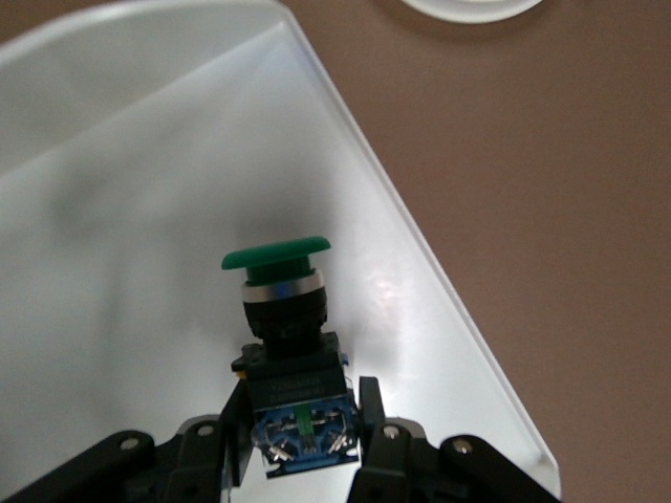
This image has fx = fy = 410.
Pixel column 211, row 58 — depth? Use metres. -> 0.199 m
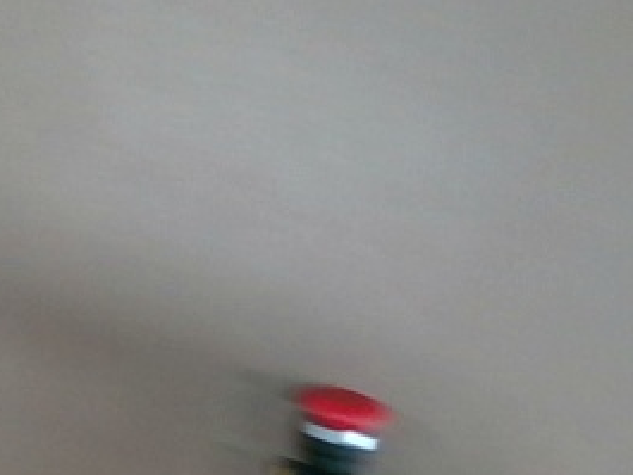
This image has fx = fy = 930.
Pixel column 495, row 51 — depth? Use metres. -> 0.435 m
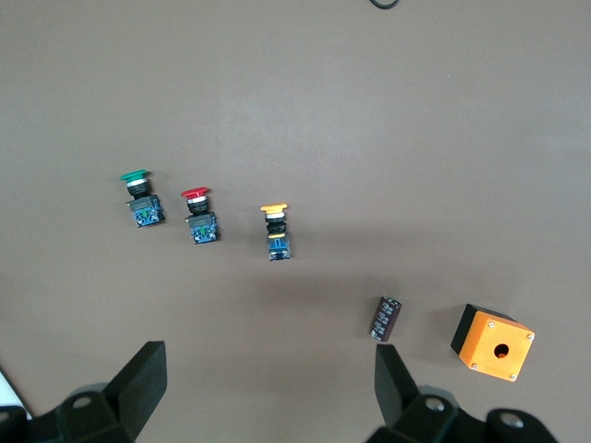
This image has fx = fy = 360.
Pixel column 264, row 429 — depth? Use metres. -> 0.587 m
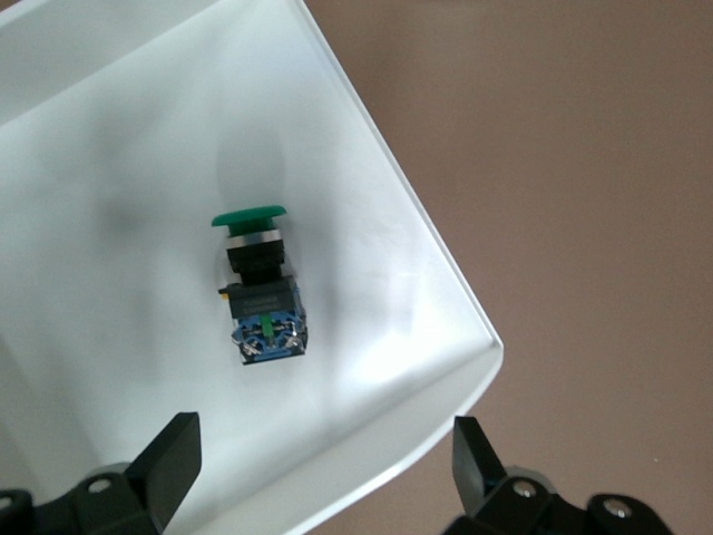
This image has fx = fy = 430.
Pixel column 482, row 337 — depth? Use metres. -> 0.260 m
